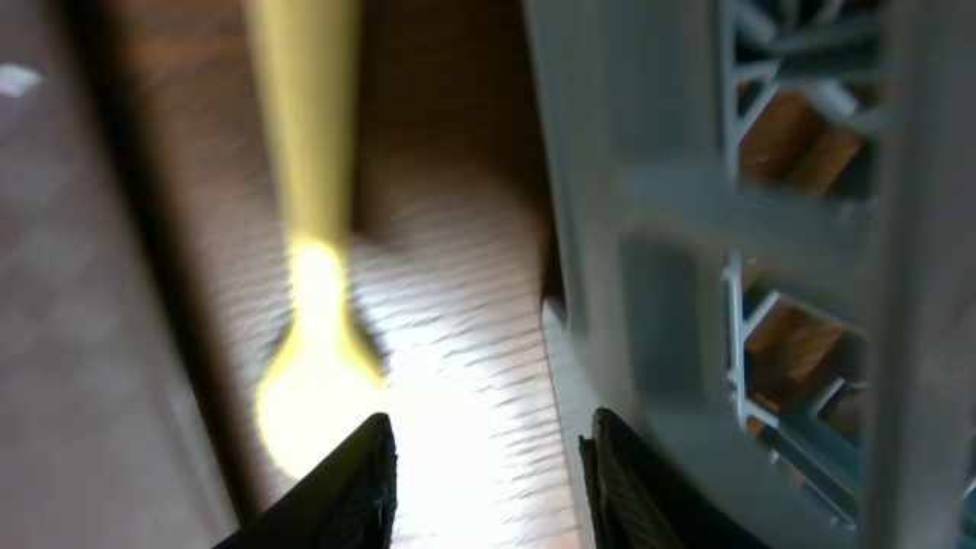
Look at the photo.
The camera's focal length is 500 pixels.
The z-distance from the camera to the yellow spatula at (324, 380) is 5.5 in.
